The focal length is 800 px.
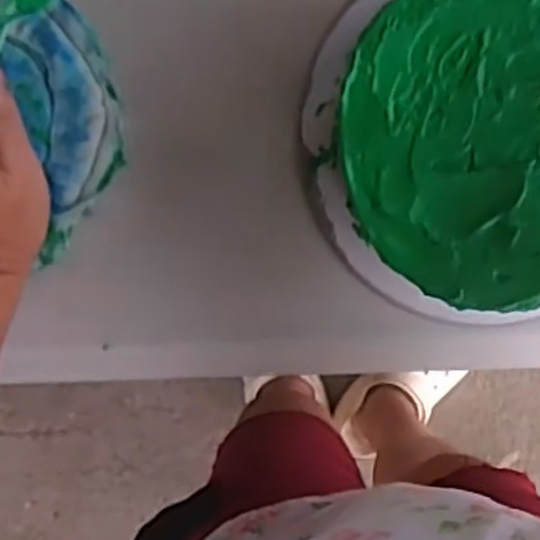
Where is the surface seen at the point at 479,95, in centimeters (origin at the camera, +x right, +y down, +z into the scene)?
(8.8, -7.4, 32.7)

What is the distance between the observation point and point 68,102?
0.426 m

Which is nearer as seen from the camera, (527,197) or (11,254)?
(527,197)

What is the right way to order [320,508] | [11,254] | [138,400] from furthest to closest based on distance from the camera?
[138,400] > [320,508] > [11,254]

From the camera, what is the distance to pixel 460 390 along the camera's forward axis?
1.151 meters

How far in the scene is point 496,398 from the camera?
114.9cm

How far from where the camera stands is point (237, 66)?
1.379 feet

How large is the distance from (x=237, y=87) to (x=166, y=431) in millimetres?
862

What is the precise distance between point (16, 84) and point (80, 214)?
72mm

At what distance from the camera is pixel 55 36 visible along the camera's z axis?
0.422 metres

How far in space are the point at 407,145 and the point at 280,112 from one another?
10.4 cm

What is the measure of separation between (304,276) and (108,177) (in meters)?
0.113

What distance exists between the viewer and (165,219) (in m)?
0.435

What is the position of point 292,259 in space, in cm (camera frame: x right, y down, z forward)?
(1.3, -0.6, 43.0)

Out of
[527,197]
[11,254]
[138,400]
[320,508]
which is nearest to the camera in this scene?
[527,197]

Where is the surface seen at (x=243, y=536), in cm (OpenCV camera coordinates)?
(-1.2, 15.1, 47.7)

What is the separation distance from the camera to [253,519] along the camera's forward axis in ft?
1.604

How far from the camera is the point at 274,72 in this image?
41.8cm

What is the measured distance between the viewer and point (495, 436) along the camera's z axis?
114.4 centimetres

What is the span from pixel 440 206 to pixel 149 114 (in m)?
0.170

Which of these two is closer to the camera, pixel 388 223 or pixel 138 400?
pixel 388 223

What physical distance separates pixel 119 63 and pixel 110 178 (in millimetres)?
59

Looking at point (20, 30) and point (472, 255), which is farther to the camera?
point (20, 30)
